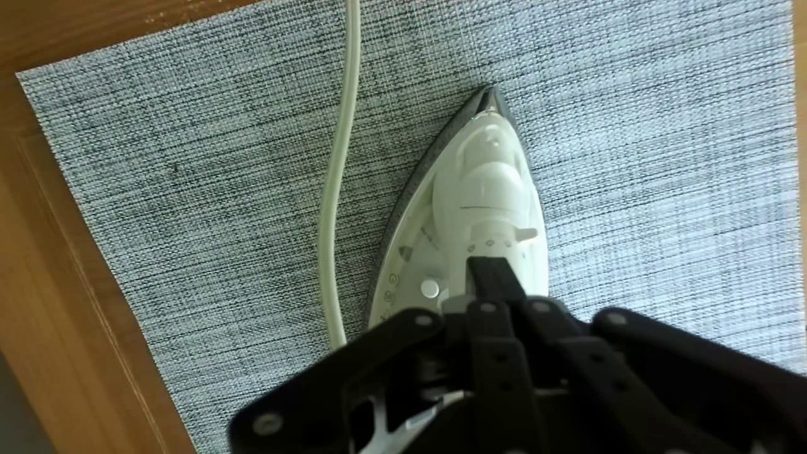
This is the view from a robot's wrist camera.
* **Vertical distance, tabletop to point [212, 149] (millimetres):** 0
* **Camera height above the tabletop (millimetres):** 290
